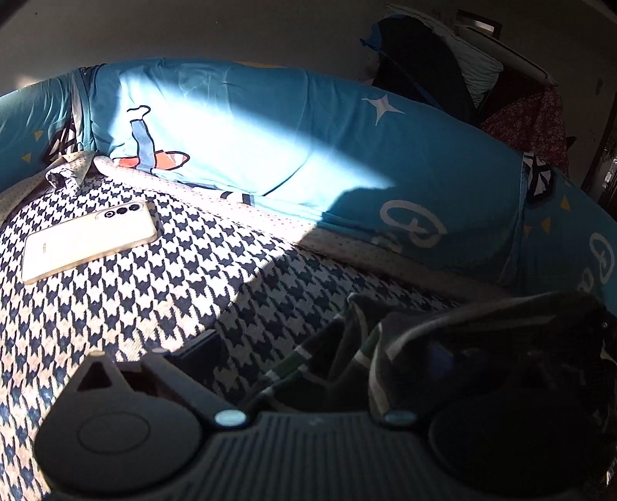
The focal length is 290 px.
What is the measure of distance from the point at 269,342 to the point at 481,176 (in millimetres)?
275

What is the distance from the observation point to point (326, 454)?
0.158 feet

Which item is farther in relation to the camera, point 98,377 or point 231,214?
point 231,214

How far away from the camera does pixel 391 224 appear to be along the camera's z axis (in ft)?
1.020

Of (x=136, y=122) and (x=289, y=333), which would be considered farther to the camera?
(x=136, y=122)

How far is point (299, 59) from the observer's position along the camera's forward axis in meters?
0.866

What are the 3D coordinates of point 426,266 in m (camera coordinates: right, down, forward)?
(0.125, 0.001, 0.307)

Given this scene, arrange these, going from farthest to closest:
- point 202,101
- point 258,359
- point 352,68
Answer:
point 352,68 > point 202,101 > point 258,359

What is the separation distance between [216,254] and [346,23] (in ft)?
4.028

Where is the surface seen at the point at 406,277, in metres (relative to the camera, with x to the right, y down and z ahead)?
(0.096, 0.012, 0.293)

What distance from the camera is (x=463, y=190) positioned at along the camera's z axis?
27.8 cm

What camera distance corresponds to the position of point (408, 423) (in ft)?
0.192

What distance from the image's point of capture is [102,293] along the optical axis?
0.655 feet

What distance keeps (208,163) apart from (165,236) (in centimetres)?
11.8

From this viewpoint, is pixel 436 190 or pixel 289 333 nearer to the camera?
pixel 289 333

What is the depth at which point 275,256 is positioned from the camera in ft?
0.919

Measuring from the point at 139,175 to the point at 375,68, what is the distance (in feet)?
4.210

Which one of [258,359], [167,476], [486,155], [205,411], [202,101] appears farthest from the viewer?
[202,101]

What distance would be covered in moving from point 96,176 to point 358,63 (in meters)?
1.266

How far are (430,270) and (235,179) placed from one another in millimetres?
252

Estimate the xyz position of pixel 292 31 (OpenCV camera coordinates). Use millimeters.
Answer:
(-82, -819, 754)

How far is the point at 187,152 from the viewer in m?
0.328

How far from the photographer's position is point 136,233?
251mm
